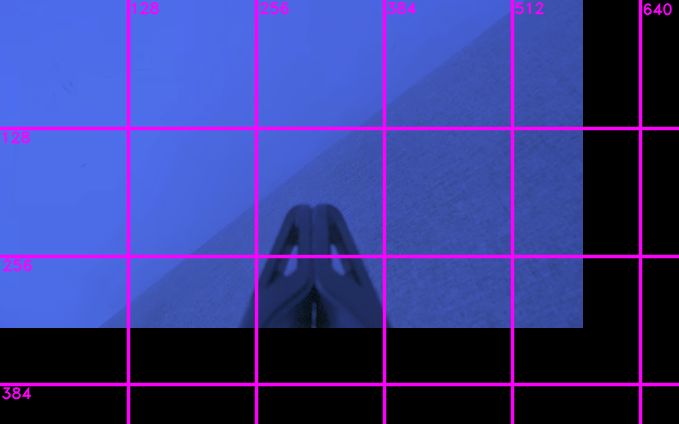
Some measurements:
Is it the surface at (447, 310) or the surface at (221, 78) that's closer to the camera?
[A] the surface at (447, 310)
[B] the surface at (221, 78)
A
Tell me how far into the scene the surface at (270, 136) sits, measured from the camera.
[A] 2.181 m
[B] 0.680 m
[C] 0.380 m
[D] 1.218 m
B
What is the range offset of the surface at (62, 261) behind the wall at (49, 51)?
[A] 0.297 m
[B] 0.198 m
B
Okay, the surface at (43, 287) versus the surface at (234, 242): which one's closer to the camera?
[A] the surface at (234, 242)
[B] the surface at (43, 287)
A
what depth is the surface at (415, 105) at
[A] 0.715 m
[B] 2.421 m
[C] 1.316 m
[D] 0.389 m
D
